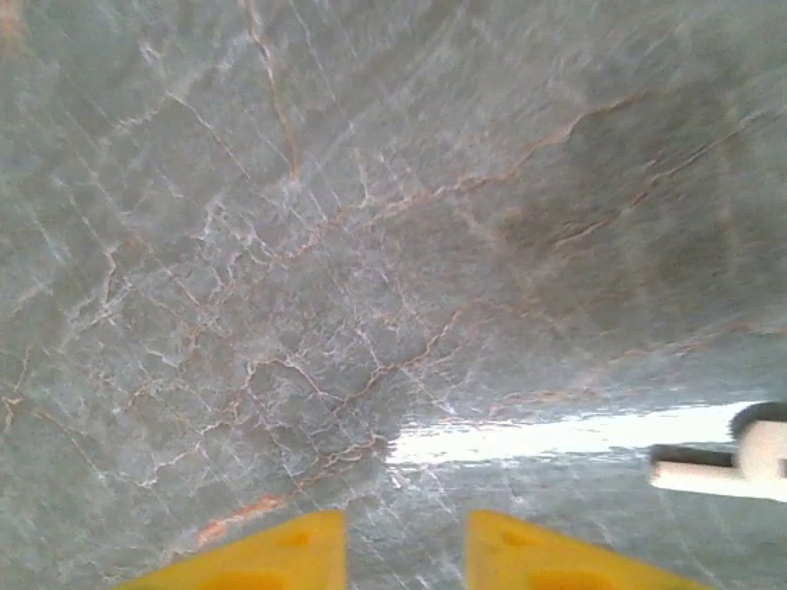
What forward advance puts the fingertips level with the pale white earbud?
That'd be 19 millimeters.
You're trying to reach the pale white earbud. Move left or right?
That's right.
